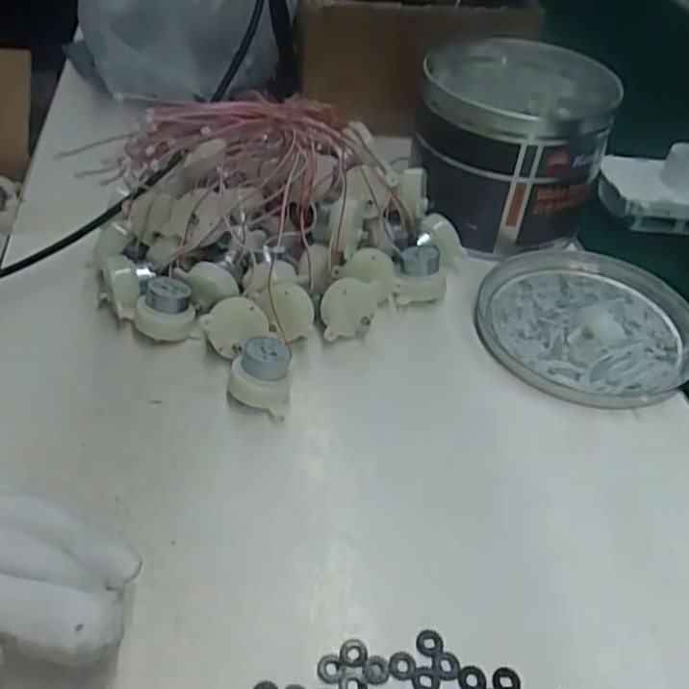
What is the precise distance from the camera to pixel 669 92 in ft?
1.65

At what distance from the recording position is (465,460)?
334 millimetres

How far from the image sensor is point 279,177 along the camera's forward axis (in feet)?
1.27

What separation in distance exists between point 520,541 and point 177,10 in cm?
41.4

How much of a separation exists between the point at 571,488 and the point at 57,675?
229 millimetres

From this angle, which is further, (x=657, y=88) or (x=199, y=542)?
(x=657, y=88)

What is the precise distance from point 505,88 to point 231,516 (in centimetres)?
39.3

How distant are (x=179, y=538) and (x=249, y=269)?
0.523ft

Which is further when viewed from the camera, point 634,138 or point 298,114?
point 634,138

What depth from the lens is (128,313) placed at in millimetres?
385

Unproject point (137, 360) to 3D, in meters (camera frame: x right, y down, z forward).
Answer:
(-0.113, 0.009, 0.376)

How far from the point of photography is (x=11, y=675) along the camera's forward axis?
24.7 centimetres

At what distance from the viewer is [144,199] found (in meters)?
0.40

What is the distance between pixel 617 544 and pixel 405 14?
0.43 m

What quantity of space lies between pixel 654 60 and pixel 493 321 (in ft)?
0.78

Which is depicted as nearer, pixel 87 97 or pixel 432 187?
pixel 432 187

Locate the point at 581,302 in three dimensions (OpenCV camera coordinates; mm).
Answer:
(150, -26, 435)

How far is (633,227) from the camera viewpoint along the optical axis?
0.51 m

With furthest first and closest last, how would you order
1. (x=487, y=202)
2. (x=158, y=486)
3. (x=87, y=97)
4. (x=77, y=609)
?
(x=87, y=97)
(x=487, y=202)
(x=158, y=486)
(x=77, y=609)

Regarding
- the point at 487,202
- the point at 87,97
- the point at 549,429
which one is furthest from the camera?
the point at 87,97

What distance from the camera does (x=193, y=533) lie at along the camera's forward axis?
30.2cm

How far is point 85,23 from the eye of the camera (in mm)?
561

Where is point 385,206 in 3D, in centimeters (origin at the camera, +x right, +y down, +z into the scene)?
(2.5, -8.6, 42.7)
